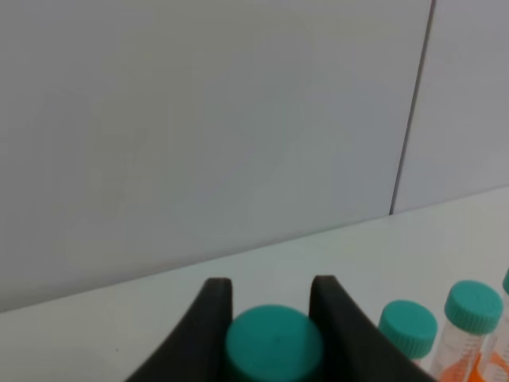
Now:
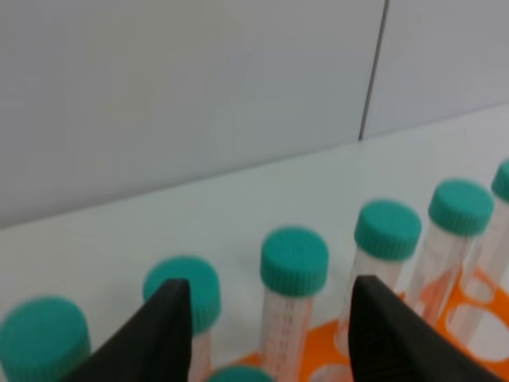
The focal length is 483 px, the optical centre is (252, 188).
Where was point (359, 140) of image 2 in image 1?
[390, 215]
